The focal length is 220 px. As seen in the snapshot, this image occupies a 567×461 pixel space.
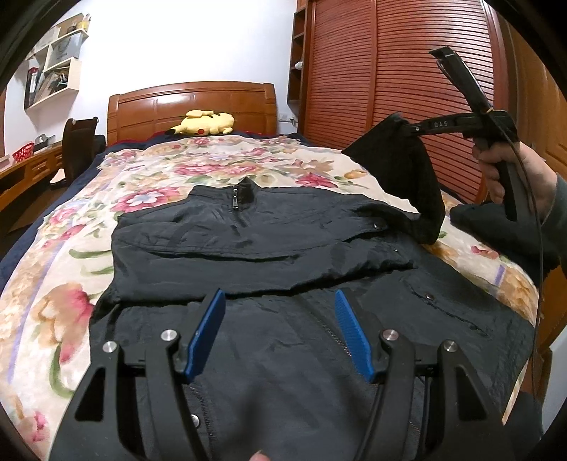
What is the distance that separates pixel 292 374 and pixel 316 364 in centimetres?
2.4

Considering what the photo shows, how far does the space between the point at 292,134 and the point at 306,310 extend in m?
1.655

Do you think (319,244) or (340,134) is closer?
(319,244)

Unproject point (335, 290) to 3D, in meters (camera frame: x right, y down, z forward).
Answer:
(0.067, 0.069, 0.264)

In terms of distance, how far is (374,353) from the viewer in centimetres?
6.4

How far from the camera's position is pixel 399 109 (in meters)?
0.810

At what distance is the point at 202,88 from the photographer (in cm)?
141.4

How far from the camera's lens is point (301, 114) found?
1549 mm

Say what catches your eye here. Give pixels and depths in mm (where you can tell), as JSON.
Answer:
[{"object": "dark chair", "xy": [80, 142]}, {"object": "yellow plush toy", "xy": [206, 122], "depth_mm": 1357}, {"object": "slatted wooden wardrobe", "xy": [390, 78], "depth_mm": 782}, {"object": "floral bedspread", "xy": [160, 181], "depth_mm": 666}, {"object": "wooden headboard", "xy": [191, 103], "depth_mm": 1415}, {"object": "black zip jacket", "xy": [269, 270], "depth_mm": 299}]

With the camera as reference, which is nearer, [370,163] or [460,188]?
[370,163]

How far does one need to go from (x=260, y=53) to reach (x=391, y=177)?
1.991 m

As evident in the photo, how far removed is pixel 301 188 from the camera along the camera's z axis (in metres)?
0.559

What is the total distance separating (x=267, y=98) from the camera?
66.34 inches

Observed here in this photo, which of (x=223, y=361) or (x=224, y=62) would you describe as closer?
(x=223, y=361)

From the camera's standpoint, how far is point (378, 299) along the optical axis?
24.4 cm

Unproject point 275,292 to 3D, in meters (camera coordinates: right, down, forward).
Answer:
(-0.008, 0.070, 0.260)

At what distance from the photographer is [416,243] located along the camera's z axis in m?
0.348

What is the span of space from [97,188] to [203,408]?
0.905 metres
